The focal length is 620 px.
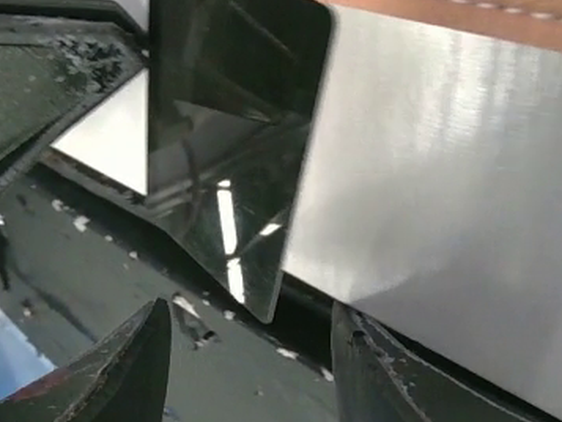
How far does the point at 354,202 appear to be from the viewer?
4.69 inches

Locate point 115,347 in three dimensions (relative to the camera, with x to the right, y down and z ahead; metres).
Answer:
(-0.029, 0.024, 0.107)

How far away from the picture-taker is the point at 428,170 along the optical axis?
103 millimetres

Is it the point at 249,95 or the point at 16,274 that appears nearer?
the point at 249,95

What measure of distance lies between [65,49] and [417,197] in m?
0.084

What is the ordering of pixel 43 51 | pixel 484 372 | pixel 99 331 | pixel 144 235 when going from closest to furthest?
1. pixel 484 372
2. pixel 43 51
3. pixel 144 235
4. pixel 99 331

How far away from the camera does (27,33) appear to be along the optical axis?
131 mm

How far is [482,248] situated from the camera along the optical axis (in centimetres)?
10.1

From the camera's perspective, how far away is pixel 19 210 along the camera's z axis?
27.3 cm

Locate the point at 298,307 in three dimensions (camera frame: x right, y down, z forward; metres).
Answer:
(0.004, 0.024, 0.150)

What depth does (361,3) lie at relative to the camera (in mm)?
77

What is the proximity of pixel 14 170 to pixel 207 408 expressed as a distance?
0.102 meters

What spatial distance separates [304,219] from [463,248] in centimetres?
3.8

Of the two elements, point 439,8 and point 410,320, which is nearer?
point 439,8

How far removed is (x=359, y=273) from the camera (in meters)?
0.126

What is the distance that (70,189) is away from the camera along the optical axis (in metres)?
0.230

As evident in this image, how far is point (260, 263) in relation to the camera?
0.497 ft

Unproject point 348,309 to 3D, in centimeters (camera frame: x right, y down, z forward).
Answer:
(1.5, 2.1, 13.3)

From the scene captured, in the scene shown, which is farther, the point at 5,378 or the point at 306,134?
the point at 5,378

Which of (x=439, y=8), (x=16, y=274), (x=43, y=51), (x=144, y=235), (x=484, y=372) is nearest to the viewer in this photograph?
(x=439, y=8)

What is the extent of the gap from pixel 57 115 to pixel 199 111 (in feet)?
0.111

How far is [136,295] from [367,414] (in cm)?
13.0

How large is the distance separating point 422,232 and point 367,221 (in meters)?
0.013
